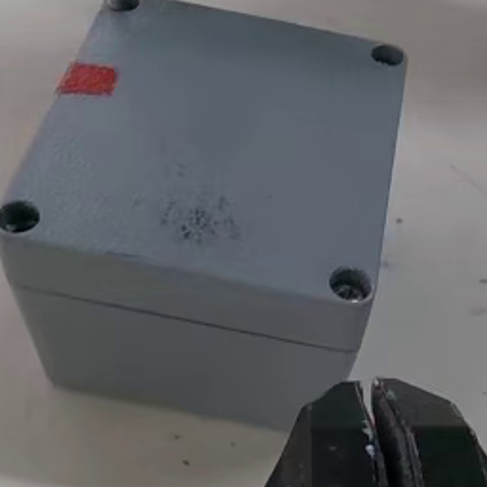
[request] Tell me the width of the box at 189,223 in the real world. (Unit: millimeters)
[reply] Approximately 71 mm.
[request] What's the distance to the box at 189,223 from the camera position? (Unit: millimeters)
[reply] Approximately 141 mm.
